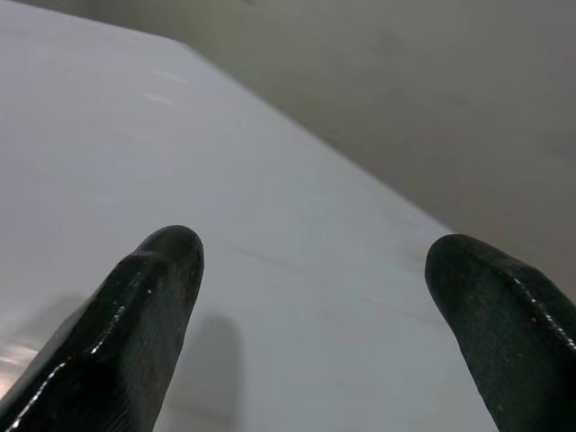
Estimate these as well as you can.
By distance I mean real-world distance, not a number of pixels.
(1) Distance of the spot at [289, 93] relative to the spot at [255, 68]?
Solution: Around 12.3 centimeters.
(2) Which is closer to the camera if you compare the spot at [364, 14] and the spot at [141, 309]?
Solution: The spot at [141, 309], it seems.
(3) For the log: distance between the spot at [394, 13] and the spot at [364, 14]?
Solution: 6.7 centimeters
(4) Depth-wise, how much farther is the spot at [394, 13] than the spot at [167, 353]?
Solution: Roughly 72.2 centimeters farther from the camera.
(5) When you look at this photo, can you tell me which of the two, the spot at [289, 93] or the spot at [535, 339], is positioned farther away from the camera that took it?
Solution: The spot at [289, 93] is farther.
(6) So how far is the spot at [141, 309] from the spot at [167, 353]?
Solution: 1.7 centimeters
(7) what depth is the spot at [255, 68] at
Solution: Estimated at 92.1 centimeters.
